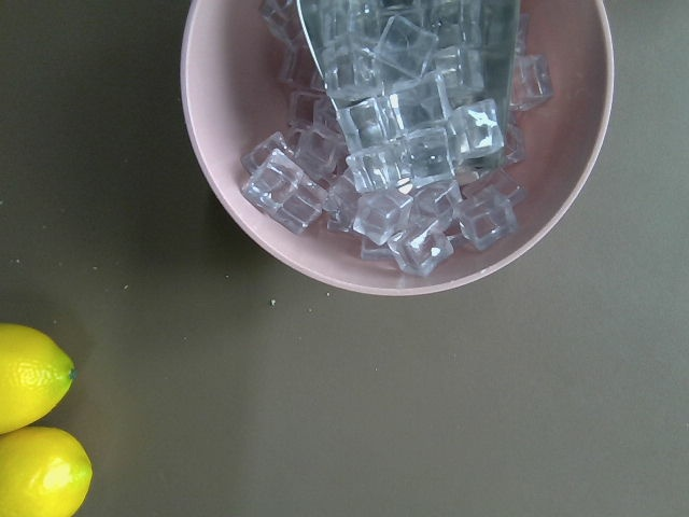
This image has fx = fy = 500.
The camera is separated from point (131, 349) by 34 centimetres.
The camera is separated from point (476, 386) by 34 centimetres.
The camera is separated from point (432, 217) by 26 centimetres.
